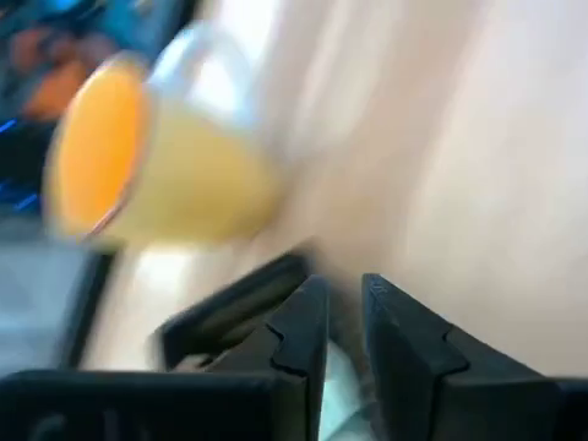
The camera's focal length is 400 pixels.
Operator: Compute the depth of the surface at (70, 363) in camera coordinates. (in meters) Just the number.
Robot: 0.35
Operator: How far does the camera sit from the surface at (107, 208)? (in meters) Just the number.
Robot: 0.21
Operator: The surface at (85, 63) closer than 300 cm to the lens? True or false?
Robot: True.
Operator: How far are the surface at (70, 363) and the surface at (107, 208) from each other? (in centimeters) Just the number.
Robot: 22
